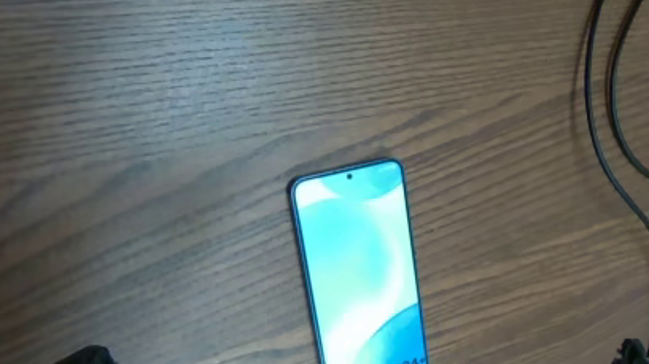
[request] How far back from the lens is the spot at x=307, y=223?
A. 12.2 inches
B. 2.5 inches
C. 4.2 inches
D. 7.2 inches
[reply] A
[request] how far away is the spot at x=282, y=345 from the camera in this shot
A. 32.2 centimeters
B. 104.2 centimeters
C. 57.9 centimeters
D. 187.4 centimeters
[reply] A
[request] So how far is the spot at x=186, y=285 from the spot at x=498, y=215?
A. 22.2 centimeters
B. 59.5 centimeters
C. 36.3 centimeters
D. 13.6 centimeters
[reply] A
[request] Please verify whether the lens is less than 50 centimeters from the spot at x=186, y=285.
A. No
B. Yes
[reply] B
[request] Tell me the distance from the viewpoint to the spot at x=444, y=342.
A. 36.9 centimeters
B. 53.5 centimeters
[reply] A
